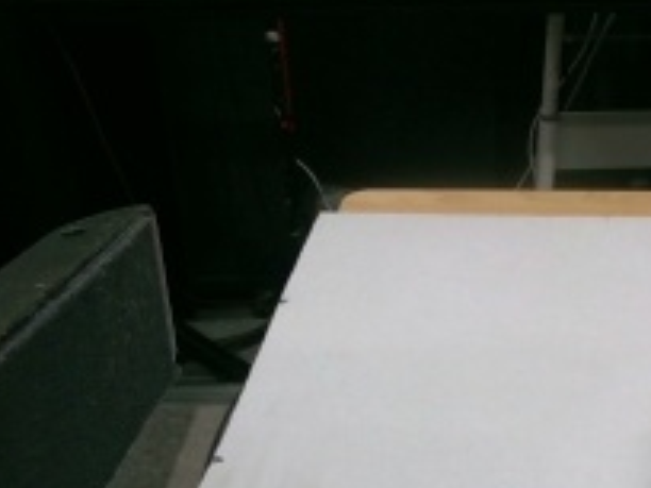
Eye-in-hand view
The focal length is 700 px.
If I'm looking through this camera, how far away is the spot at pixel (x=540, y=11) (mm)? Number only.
1016

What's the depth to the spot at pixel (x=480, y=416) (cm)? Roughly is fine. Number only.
29

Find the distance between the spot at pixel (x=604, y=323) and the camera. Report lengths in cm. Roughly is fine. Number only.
35

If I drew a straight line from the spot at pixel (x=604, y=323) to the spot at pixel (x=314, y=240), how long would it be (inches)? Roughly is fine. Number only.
8

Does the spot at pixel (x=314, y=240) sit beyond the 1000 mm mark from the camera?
no

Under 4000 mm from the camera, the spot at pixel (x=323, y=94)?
yes

